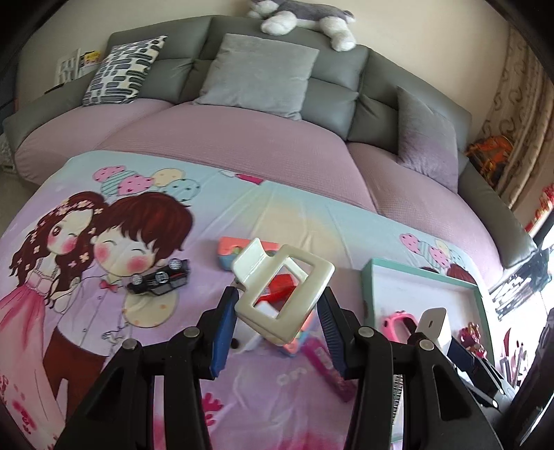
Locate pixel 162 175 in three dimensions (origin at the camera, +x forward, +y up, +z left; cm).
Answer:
(31.5, 10.7, 19.4)

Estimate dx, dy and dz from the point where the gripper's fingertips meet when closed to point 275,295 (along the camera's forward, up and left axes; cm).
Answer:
(8.5, -2.4, 0.1)

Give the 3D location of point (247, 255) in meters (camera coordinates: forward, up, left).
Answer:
(0.111, -0.009, 0.015)

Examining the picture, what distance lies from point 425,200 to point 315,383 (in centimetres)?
60.9

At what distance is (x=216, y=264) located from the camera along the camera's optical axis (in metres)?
0.236

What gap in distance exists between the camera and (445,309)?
0.142m

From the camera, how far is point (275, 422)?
0.458ft

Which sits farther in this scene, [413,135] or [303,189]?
[413,135]

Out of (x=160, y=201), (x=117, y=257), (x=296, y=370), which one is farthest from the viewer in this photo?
(x=160, y=201)

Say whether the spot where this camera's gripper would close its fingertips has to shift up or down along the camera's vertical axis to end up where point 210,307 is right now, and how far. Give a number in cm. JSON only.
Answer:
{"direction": "down", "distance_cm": 3.6}

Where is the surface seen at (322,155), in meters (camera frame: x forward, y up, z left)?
(0.530, 0.221, -0.123)

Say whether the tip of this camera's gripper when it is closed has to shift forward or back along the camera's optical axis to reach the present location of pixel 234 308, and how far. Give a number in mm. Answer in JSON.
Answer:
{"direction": "back", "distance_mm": 30}

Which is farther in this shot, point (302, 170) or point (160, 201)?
point (302, 170)

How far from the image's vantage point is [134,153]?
371 millimetres

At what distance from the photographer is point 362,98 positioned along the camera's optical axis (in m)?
0.766

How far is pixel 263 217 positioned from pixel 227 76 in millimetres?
644

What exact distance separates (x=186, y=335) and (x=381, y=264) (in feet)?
0.857

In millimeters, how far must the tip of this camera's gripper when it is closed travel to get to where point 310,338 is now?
107

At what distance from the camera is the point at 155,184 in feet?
0.970

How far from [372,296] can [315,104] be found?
0.814 m

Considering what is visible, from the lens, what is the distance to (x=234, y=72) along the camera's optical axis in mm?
588

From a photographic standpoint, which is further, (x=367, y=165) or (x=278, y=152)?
(x=367, y=165)

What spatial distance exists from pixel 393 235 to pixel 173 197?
38.5 centimetres

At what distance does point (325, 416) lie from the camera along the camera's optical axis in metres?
0.149

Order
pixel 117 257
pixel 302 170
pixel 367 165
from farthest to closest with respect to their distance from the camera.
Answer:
1. pixel 367 165
2. pixel 302 170
3. pixel 117 257

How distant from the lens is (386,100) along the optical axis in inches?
29.32

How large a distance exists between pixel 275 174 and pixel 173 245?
260 mm
